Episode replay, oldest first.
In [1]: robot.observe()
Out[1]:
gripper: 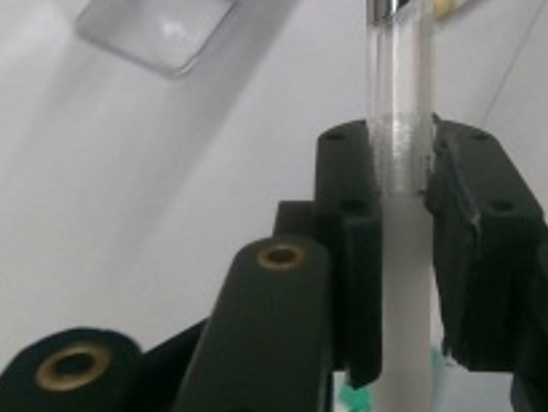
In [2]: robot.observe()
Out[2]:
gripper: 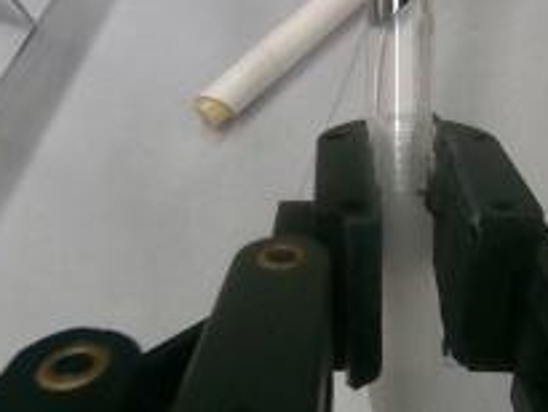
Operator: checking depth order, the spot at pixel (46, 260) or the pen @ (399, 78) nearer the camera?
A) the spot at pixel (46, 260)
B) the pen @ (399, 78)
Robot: B
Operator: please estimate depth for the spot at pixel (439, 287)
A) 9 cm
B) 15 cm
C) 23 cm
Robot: A
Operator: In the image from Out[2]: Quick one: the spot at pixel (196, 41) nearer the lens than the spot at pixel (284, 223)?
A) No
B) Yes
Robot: A
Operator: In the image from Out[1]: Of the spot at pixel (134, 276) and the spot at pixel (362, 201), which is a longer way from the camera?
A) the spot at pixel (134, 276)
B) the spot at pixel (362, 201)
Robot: A
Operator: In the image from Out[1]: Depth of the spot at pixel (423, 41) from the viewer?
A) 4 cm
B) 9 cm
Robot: B
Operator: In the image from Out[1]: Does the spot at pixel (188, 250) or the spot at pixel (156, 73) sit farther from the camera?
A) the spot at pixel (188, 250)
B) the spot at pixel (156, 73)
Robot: B
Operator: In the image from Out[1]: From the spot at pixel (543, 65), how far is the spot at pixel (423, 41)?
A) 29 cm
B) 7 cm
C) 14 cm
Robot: C
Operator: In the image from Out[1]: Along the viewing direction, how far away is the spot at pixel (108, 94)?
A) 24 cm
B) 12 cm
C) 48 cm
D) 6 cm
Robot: A
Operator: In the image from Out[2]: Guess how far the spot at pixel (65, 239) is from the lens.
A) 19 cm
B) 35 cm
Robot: A
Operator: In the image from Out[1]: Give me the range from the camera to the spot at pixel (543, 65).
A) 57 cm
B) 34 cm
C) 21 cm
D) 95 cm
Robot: C
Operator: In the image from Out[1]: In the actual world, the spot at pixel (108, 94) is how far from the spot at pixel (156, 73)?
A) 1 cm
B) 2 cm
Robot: B
